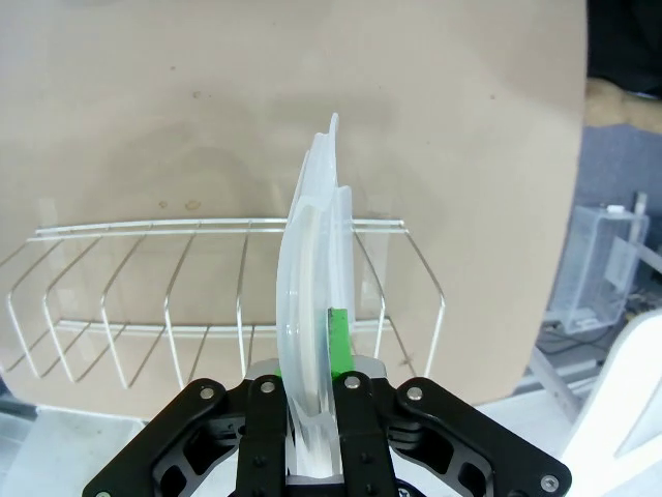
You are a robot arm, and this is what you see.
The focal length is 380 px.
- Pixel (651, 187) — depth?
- 124.6cm
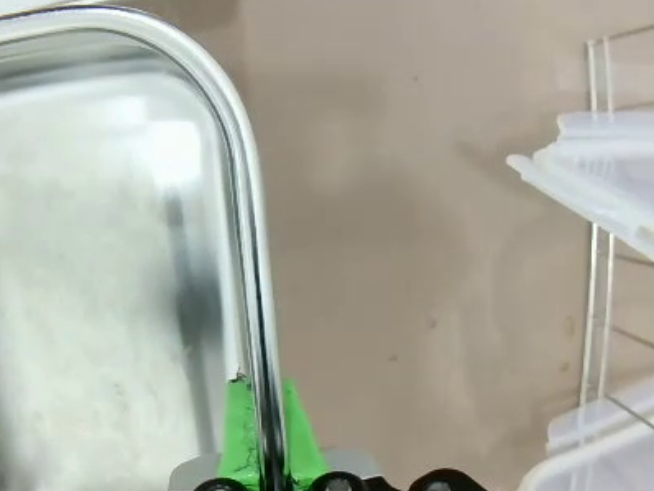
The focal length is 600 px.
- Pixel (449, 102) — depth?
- 29.0cm
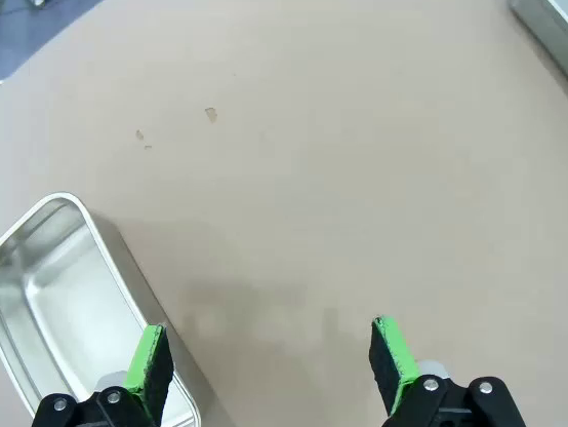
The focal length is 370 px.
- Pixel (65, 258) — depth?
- 25.9cm
